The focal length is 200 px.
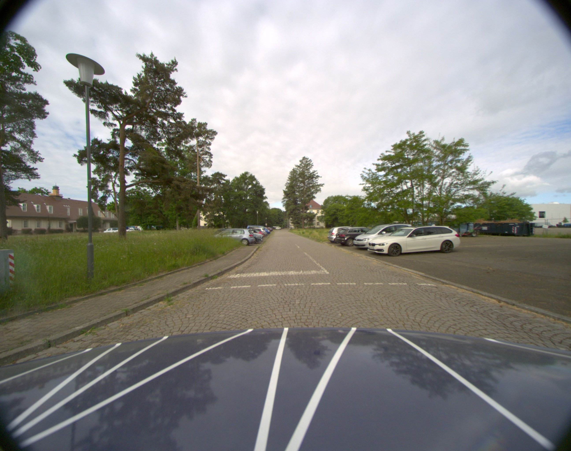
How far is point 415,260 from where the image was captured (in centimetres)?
952

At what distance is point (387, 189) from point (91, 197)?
6780 centimetres

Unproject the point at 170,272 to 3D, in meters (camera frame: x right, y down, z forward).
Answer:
(-3.91, 1.49, 6.76)

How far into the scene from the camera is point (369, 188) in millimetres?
21273

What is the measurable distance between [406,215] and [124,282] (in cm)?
2223

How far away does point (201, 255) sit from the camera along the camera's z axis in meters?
8.82

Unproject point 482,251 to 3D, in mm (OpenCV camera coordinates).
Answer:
(10788, 1283, 11029)

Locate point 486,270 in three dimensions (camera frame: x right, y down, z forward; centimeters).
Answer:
(703, 151, 705)

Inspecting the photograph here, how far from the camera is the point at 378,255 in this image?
10.2m

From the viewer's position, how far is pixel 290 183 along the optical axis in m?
78.3

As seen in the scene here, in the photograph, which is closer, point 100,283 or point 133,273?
point 100,283

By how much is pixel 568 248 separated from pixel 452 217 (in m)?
10.4

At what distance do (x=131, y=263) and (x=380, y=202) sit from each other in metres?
20.4

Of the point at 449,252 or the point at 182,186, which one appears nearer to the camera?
the point at 449,252

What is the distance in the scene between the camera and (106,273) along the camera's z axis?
5.33 metres

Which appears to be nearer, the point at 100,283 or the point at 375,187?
the point at 100,283

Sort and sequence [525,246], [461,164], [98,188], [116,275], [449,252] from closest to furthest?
[116,275] < [449,252] < [525,246] < [461,164] < [98,188]

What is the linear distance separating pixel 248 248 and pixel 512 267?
44.8 feet

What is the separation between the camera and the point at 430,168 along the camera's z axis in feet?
64.1

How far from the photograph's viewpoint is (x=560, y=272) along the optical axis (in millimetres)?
6425

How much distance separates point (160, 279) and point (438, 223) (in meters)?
25.0

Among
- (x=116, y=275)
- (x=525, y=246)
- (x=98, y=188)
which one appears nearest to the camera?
(x=116, y=275)

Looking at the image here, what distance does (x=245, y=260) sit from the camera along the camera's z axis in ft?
32.8
